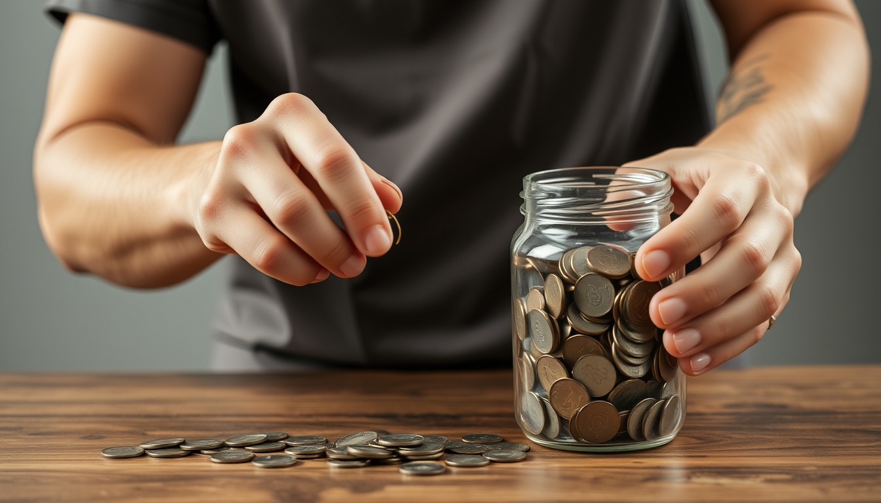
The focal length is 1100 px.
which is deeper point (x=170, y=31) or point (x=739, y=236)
point (x=170, y=31)
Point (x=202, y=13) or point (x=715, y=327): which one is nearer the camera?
point (x=715, y=327)
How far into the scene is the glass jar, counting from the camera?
54.3 centimeters
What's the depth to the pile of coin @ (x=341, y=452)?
57.2 centimeters
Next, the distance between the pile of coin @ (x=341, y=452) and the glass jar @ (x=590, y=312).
14.8 centimeters
